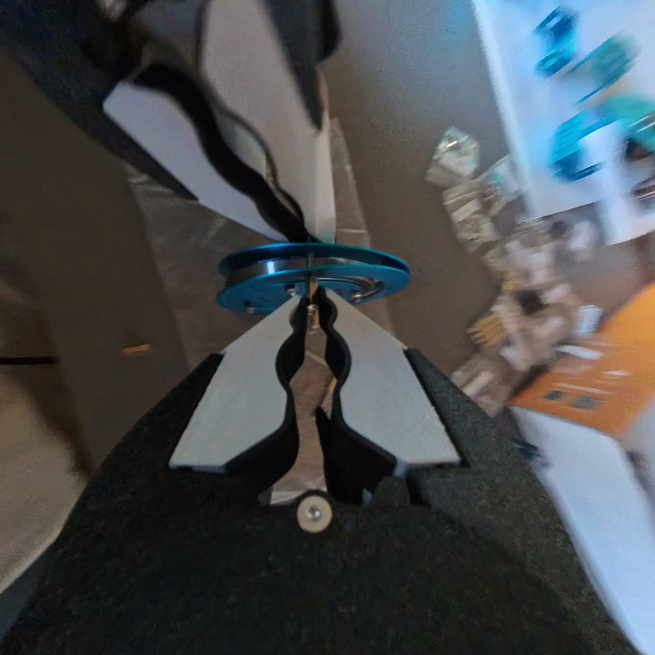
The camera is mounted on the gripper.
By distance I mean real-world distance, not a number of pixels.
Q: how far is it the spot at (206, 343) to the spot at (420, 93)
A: Around 300 mm
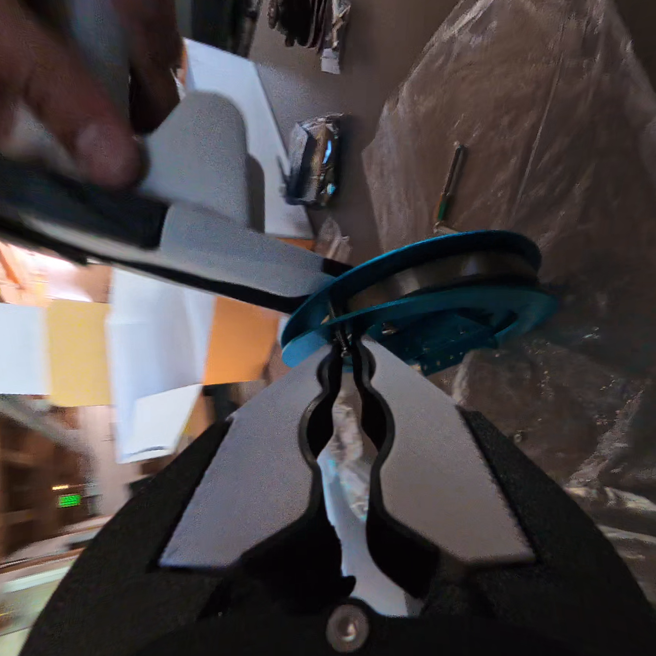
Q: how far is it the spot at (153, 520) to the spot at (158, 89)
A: Around 152 mm
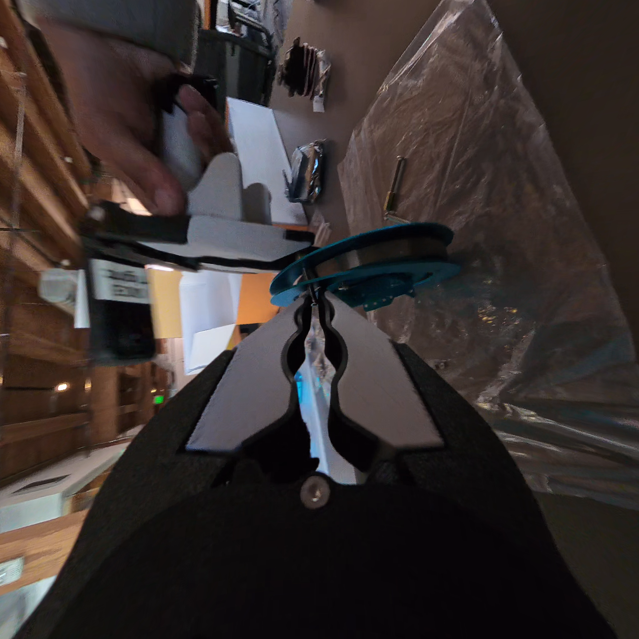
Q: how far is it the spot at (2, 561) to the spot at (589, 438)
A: Around 3046 mm
